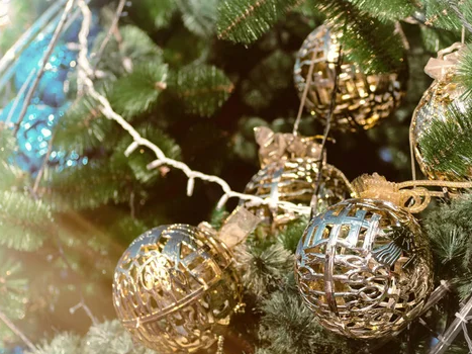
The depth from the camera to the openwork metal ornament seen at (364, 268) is 62.3cm.
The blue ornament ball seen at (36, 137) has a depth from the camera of 96.1cm.
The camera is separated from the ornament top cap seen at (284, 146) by 83.8cm.
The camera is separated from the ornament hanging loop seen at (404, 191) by 68.2cm.
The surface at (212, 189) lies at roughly 98.3cm from the camera.
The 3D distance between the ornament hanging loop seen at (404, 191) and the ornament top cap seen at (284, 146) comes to 18.2cm.
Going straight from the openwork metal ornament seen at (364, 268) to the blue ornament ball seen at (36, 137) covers 46.4cm.
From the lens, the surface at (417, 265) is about 63.4cm away.
